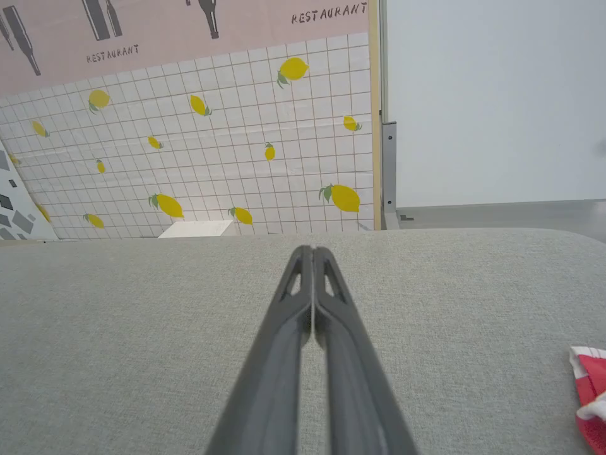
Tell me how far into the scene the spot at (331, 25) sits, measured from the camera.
The spot at (331, 25) appears at a camera distance of 0.65 m.
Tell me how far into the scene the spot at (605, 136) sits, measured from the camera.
The spot at (605, 136) appears at a camera distance of 0.79 m.
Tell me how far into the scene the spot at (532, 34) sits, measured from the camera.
The spot at (532, 34) appears at a camera distance of 0.72 m.
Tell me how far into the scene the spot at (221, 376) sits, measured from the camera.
The spot at (221, 376) appears at a camera distance of 0.24 m.
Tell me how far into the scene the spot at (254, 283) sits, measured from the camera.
The spot at (254, 283) appears at a camera distance of 0.33 m.
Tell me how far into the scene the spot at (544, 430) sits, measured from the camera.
The spot at (544, 430) appears at a camera distance of 0.19 m.
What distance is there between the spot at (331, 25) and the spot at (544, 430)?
Straight-line distance, the spot at (331, 25) to the spot at (544, 430): 0.73 m.
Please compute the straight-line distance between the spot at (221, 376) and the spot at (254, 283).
Measured in 3D, the distance from the spot at (221, 376) to the spot at (254, 283) is 0.11 m.
